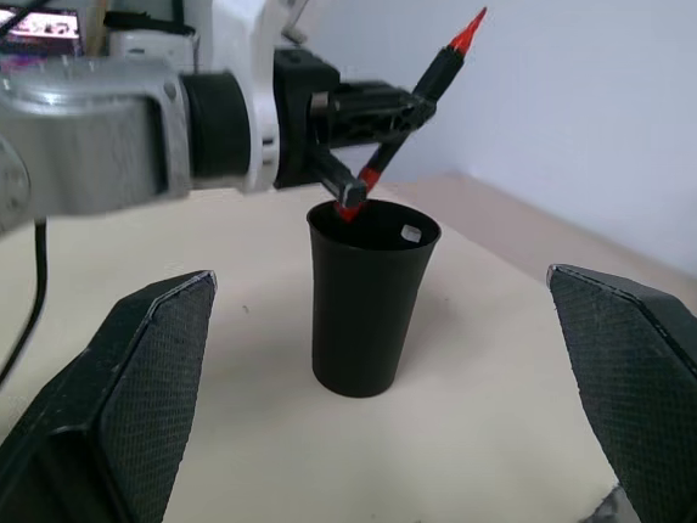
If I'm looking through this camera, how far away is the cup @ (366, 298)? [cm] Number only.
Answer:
27.6
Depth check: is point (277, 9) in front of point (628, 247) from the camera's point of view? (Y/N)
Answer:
Y.
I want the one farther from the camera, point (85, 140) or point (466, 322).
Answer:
point (466, 322)
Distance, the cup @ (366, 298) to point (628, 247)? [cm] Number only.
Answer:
46.0
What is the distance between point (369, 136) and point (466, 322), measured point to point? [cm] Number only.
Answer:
21.5
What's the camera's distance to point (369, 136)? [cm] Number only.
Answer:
23.6
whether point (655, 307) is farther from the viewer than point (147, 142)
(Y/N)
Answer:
N.
